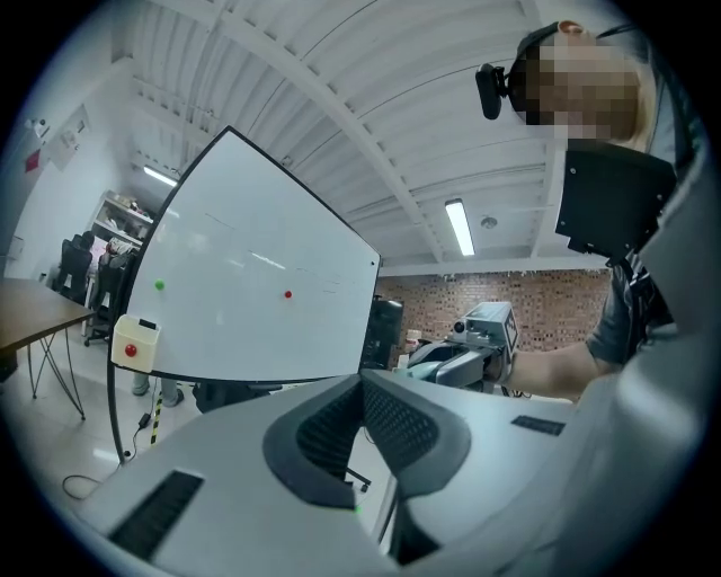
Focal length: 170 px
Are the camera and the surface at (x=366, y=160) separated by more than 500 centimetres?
no
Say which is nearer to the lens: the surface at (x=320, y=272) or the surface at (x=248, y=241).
the surface at (x=248, y=241)
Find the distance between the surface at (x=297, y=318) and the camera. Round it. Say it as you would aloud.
seventy-nine centimetres
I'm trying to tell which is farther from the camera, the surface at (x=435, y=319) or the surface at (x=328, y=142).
the surface at (x=435, y=319)
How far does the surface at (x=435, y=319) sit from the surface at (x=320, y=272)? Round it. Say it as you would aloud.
three hundred four centimetres
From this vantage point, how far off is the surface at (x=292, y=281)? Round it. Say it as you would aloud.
seventy-seven centimetres
